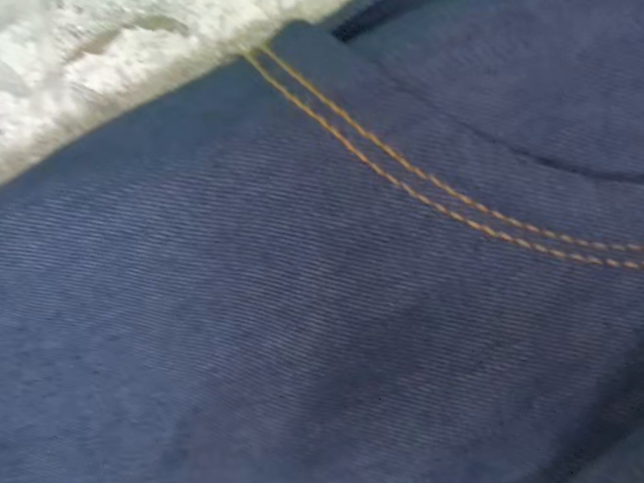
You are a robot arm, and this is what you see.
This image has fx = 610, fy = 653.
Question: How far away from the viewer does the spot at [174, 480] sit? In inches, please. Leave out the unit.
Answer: 6.1

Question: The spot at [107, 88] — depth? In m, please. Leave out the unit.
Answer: 0.193

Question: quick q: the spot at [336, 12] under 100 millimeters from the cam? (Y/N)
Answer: N

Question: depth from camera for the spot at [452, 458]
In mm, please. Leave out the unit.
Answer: 134

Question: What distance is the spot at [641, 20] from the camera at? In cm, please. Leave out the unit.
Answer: 13.3

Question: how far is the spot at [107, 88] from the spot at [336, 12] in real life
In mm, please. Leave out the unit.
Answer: 71

